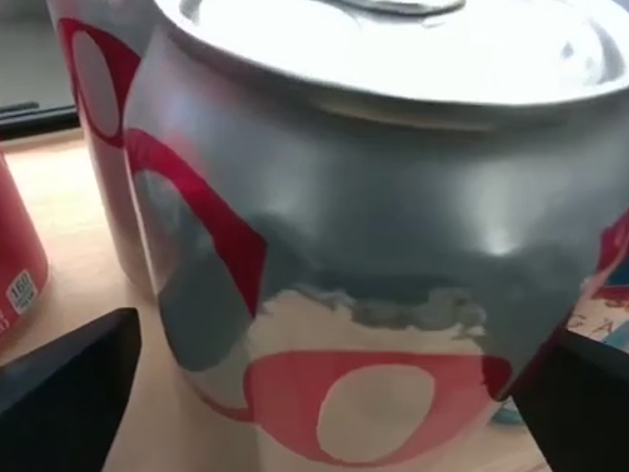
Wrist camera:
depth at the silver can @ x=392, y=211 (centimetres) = 5.4
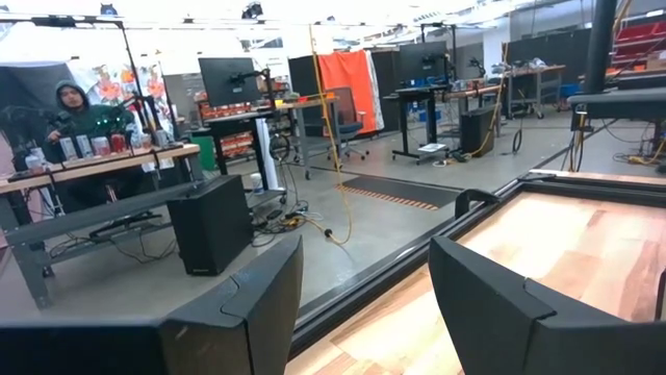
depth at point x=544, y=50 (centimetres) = 486.5
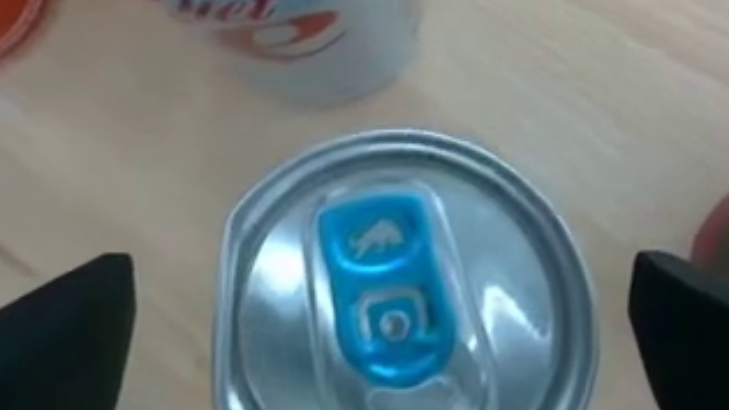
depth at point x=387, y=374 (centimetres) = 10.5
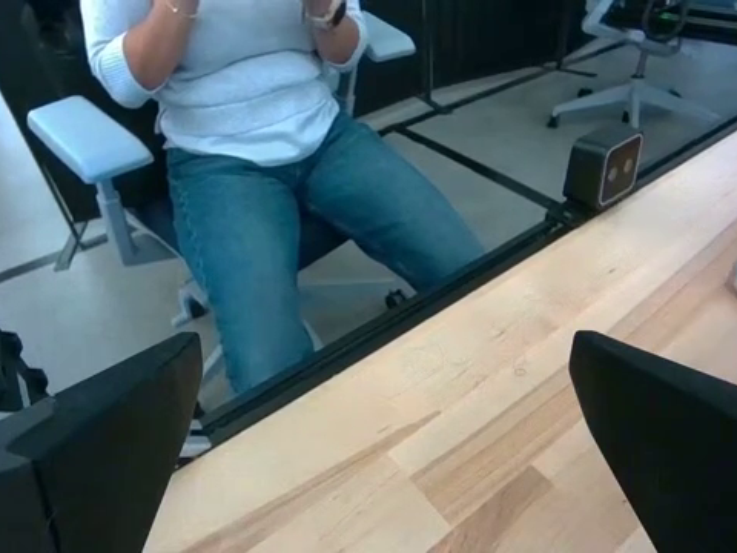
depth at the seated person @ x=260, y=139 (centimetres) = 66.2
